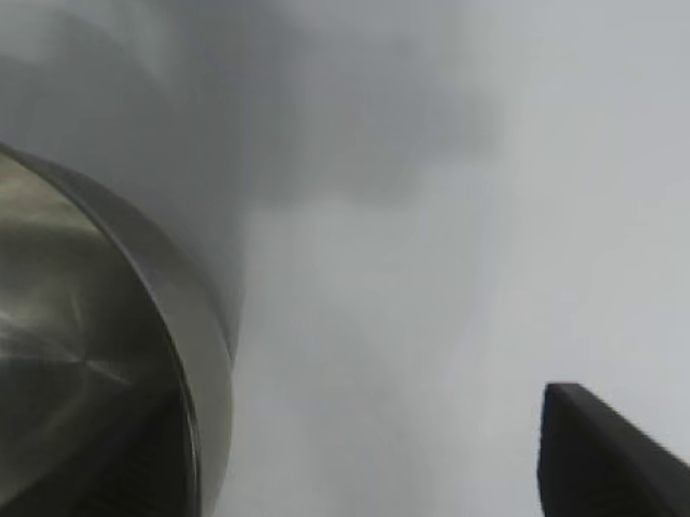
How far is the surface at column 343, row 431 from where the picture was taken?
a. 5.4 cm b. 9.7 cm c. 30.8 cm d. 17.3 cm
c. 30.8 cm
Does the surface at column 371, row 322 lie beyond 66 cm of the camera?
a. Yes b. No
b. No
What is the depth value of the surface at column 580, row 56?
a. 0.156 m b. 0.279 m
b. 0.279 m
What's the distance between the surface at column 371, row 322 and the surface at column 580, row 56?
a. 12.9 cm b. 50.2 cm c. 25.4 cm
a. 12.9 cm
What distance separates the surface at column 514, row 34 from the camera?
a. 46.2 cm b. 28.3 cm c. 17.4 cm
b. 28.3 cm
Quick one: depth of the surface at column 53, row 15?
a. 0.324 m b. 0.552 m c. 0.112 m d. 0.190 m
a. 0.324 m
